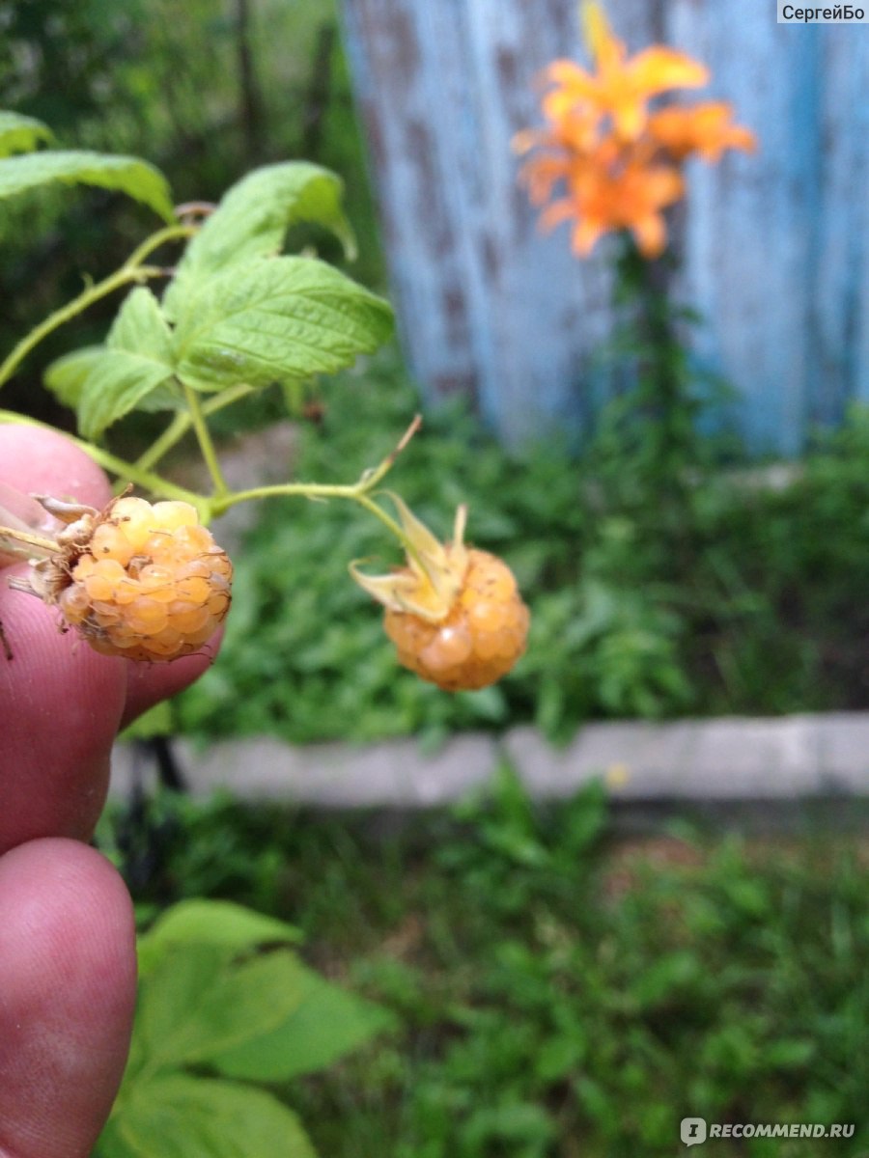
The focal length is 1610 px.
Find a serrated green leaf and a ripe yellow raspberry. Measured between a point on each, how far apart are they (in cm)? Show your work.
Serrated green leaf: at (277, 324), depth ~ 19.4 cm
Ripe yellow raspberry: at (137, 578), depth ~ 17.8 cm
Gap in the image plane ~ 3.3 cm
Depth gap = 19.4 - 17.8 = 1.6 cm
Total distance = sqrt(gap in the image plane**2 + depth gap**2) = sqrt(3.3**2 + 1.6**2) = 3.7 cm
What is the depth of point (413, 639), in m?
0.213
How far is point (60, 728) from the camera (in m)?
0.214
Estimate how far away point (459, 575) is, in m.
0.214
